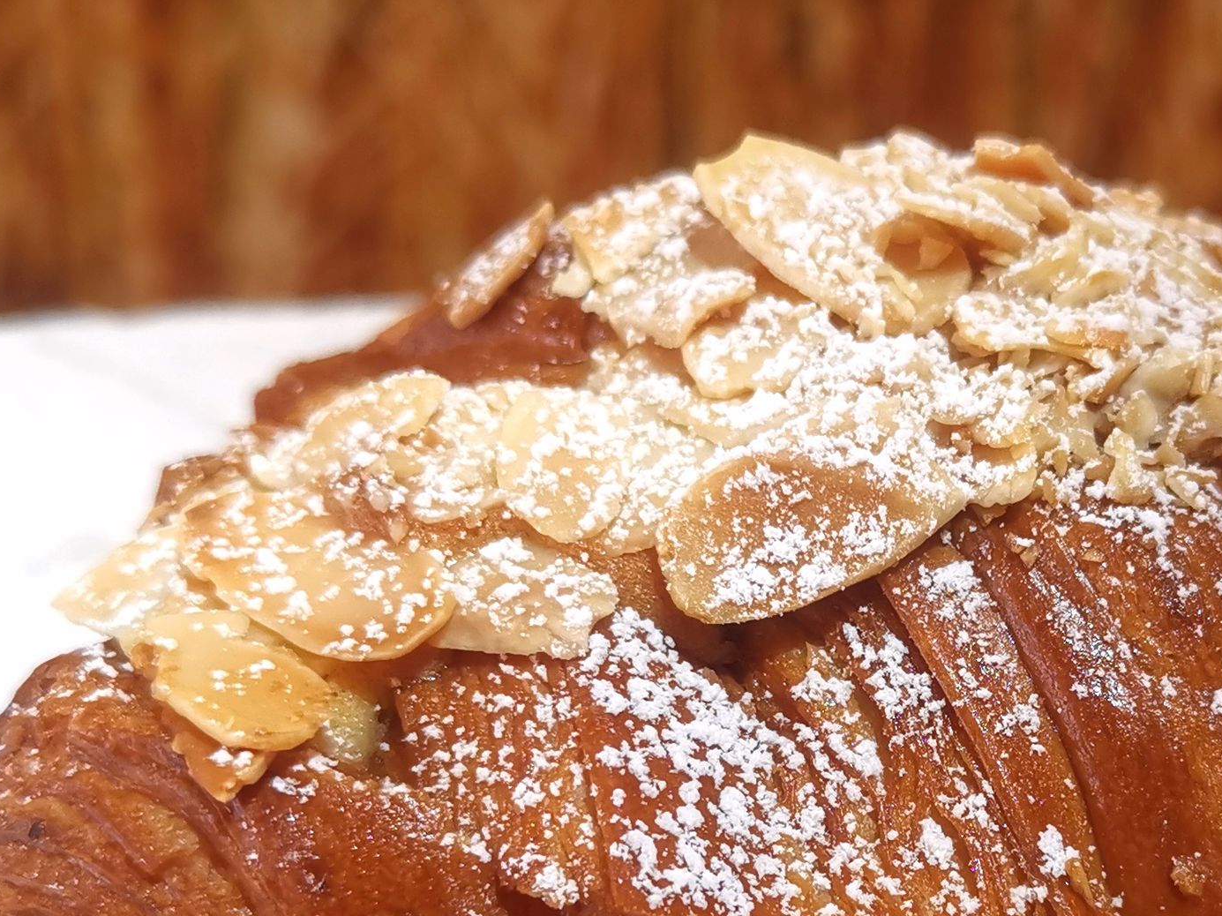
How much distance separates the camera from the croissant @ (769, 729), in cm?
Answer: The depth is 19.9 centimeters.
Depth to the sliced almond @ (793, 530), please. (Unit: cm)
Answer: Depth: 19.6 centimeters.
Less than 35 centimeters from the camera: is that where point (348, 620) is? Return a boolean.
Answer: true
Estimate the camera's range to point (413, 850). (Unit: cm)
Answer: About 19.1 centimeters.
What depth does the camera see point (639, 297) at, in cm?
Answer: 21.2 centimeters.
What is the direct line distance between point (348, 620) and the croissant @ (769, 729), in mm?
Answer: About 34 millimeters apart.
